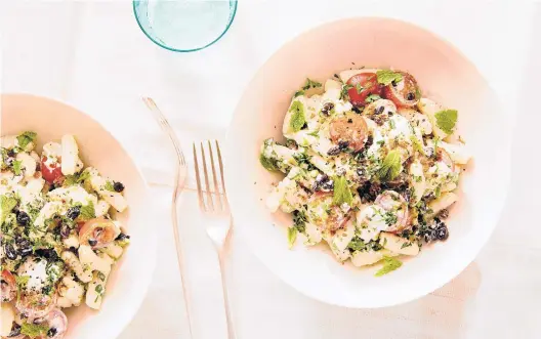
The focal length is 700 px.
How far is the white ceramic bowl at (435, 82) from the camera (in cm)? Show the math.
Opposite edges: (366, 18), (366, 308)
Actual size ≈ 20.5 cm
Apparent size = 308 - 18 = 290 px
Depth = focal length · actual size / apparent size = 700 · 20.5 / 290 = 49.5 cm
